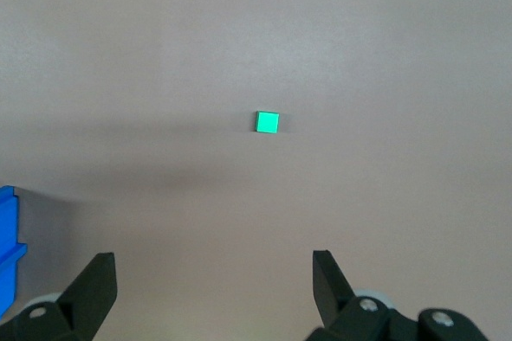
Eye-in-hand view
Q: in the gripper's own frame, how should the end effector translate to align with the green cube at column 266, row 119? Answer: Right 0.067 meters, up 0.035 meters
What is the remaining forward travel for the fingers to reach the green cube at column 266, row 119? Answer: Approx. 0.440 meters
